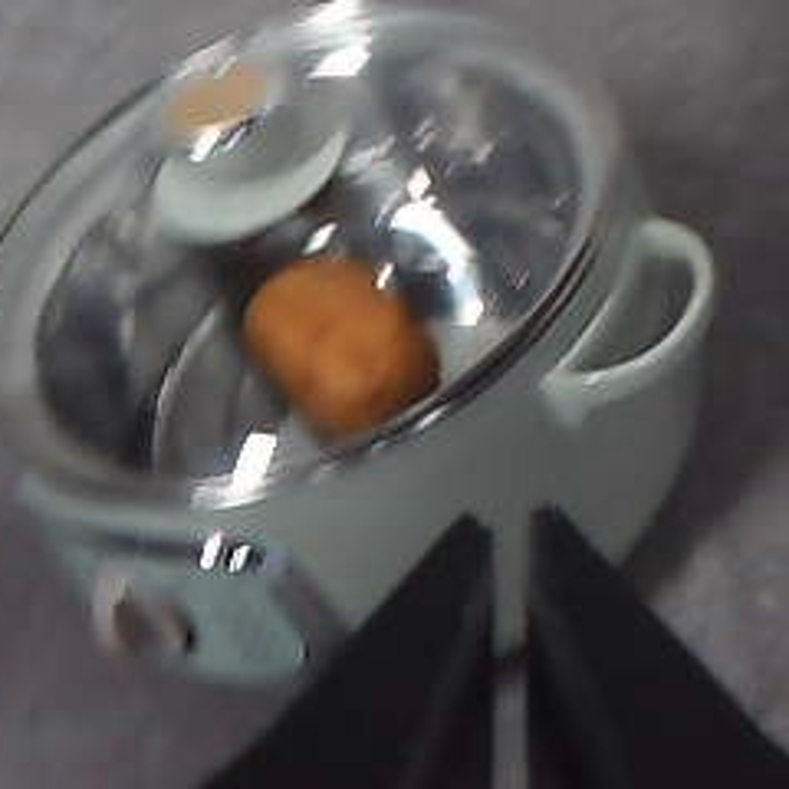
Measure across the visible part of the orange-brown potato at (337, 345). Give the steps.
True size ≈ 5.4 cm
Endpoints: (282, 392), (395, 296)
Size in pixels = √((395 − 282)² + (392 − 296)²) = 148 px
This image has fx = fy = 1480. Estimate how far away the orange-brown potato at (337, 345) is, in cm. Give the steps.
Depth = focal length × true size ÷ size in pixels = 1480 × 5.4 ÷ 148 = 54.0 cm
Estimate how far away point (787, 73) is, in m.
0.706
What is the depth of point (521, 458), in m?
0.453
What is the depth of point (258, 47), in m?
0.591
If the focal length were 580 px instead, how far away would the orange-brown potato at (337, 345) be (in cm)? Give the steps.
Depth = focal length × true size ÷ size in pixels = 580 × 5.4 ÷ 148 = 21.2 cm
